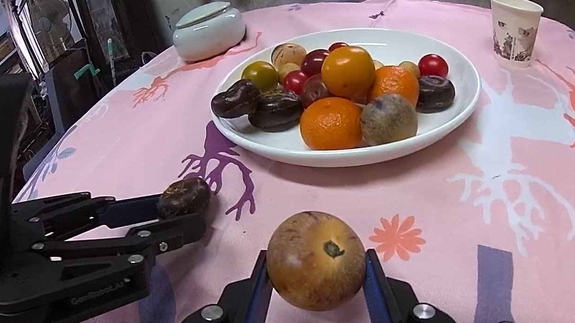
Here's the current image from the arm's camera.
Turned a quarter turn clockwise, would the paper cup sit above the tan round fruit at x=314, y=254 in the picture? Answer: No.
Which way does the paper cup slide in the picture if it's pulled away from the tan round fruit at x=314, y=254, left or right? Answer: Right.
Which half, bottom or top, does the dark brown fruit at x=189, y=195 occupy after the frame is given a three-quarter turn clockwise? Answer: Bottom.
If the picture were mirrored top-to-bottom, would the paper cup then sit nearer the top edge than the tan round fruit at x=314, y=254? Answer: No.
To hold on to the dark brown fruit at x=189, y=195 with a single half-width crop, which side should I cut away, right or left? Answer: Right.
